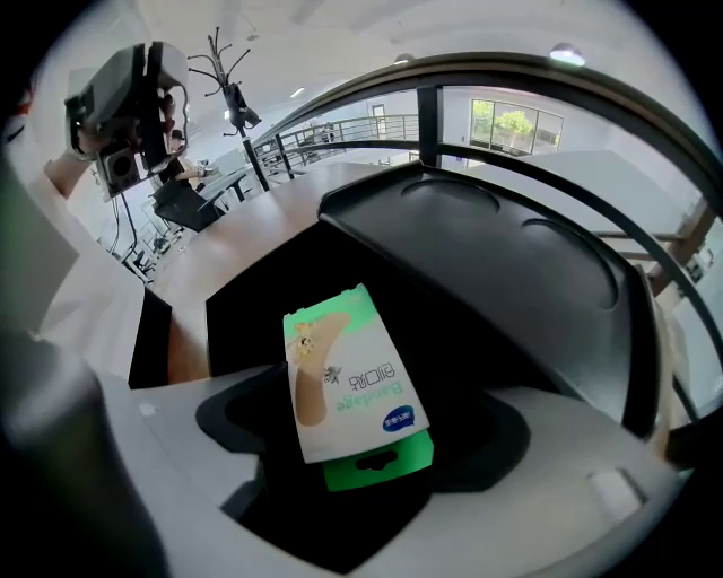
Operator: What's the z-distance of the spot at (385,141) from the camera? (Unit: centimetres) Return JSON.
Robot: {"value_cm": 46.2}
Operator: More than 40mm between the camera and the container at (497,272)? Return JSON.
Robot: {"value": true}
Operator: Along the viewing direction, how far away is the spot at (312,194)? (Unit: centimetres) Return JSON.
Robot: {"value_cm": 39.1}
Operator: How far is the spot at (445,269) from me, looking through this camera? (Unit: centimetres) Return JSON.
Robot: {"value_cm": 8.9}
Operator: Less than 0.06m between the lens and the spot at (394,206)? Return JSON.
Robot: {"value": false}
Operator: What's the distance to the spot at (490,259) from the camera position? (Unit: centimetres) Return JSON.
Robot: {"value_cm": 8.6}
